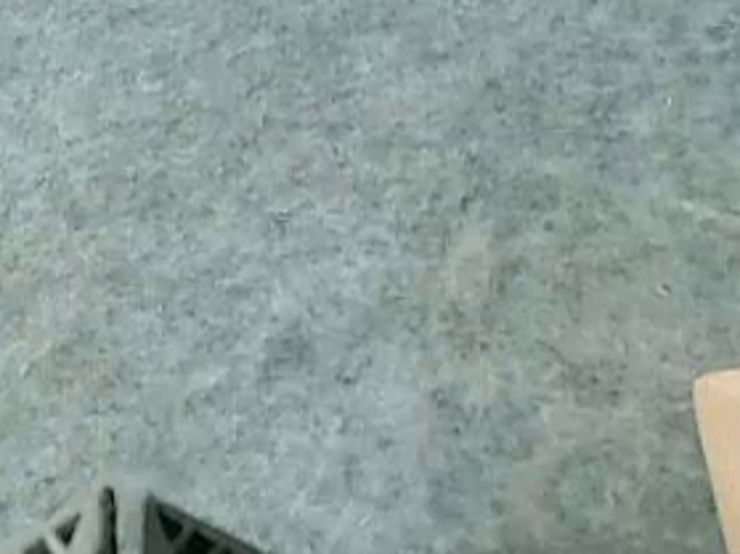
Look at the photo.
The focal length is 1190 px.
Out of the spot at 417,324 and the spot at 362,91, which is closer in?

The spot at 417,324 is in front.

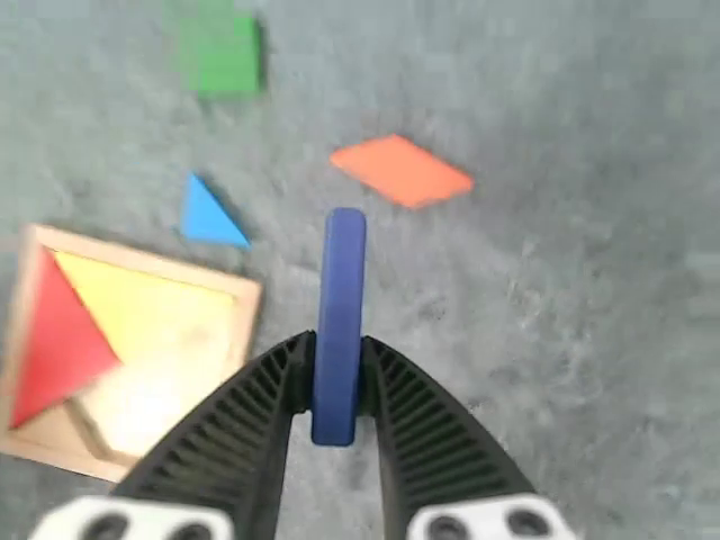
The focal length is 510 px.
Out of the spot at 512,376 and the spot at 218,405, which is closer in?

The spot at 218,405 is in front.

